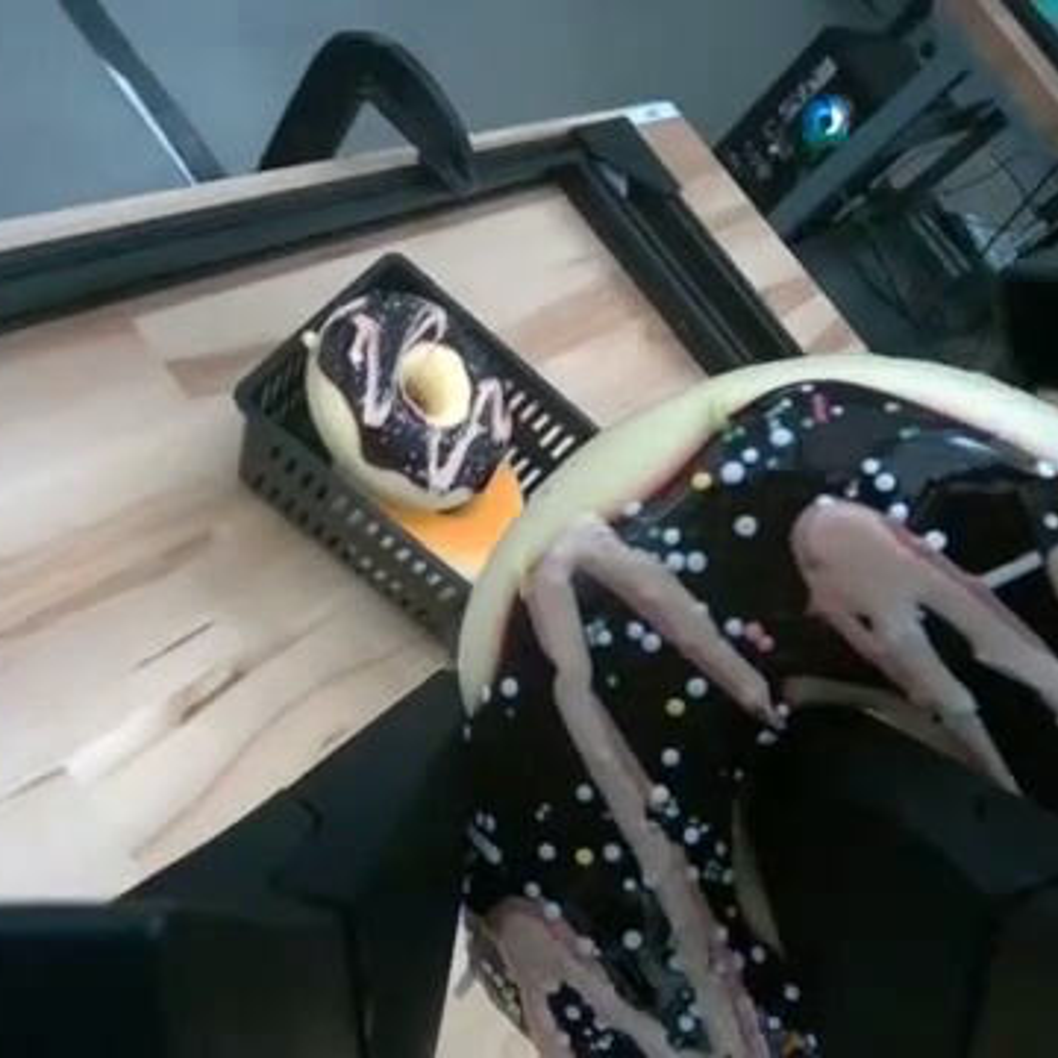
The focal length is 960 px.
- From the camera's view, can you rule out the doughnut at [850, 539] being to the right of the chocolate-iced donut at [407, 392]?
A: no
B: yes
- A
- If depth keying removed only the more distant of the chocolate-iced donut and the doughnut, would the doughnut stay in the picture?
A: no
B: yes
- B
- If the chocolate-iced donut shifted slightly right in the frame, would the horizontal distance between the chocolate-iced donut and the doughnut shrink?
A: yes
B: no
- A
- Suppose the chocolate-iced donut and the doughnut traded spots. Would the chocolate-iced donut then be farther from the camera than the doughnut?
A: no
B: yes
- A
